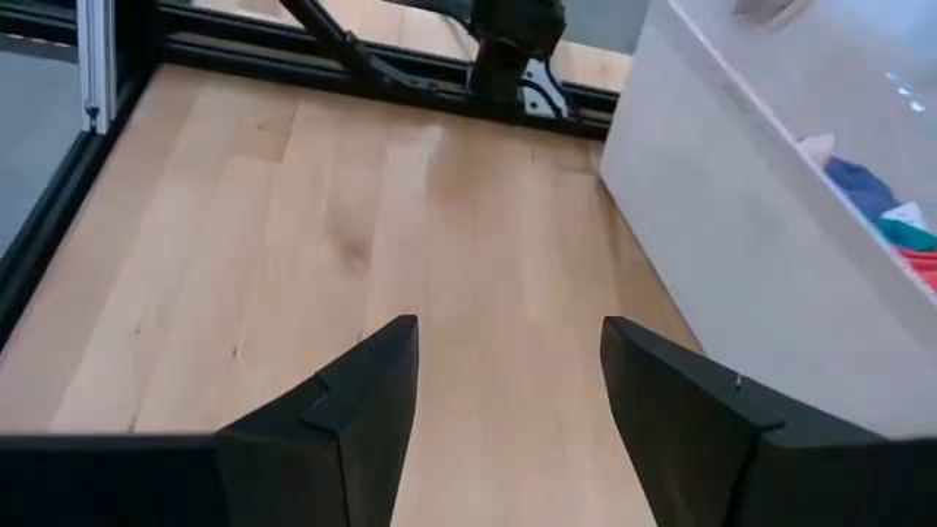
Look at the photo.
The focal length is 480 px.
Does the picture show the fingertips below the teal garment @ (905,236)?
Yes.
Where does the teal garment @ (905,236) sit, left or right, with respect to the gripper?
Hmm, right.
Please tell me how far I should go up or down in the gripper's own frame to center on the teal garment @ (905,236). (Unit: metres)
Shift 0.053 metres down.
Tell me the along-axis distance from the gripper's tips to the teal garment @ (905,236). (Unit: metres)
Looks like 0.255 metres.
